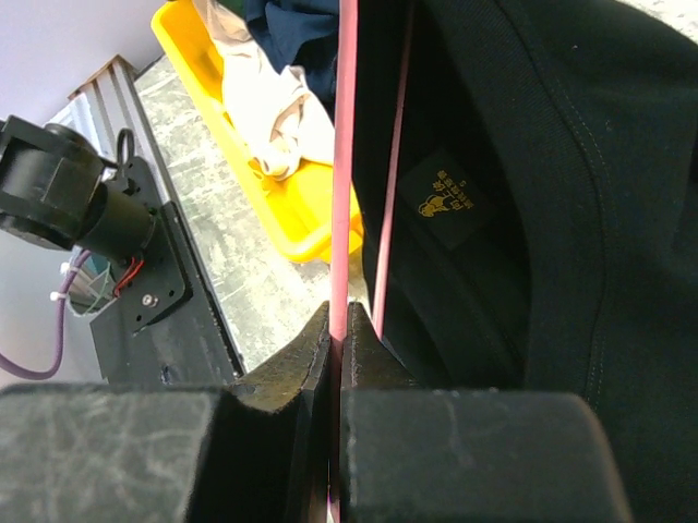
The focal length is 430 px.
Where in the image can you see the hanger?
(345,163)

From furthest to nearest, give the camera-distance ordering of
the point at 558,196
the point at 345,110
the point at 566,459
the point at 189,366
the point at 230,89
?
the point at 230,89 > the point at 189,366 > the point at 558,196 > the point at 345,110 > the point at 566,459

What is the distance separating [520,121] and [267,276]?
26.1cm

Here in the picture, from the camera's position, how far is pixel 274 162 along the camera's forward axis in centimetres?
37.7

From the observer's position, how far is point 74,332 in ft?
1.394

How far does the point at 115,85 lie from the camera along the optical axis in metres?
0.559

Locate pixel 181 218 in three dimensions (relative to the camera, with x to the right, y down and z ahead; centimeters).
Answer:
(-17.7, -4.1, 42.8)

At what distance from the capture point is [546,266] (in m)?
0.163

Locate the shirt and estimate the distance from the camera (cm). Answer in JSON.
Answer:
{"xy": [545, 218], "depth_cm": 15.5}

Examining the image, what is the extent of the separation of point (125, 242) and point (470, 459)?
1.404ft

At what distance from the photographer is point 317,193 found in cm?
37.2

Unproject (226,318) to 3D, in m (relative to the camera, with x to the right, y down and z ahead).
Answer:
(-0.112, 0.051, 0.365)

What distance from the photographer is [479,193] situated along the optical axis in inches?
8.58

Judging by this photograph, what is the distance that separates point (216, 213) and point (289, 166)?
9.0cm

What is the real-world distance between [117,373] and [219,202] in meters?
0.182

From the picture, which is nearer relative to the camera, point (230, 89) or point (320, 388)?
point (320, 388)

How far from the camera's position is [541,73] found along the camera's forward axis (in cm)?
14.2

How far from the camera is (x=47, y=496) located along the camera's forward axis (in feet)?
0.095

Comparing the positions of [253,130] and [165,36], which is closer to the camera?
[253,130]
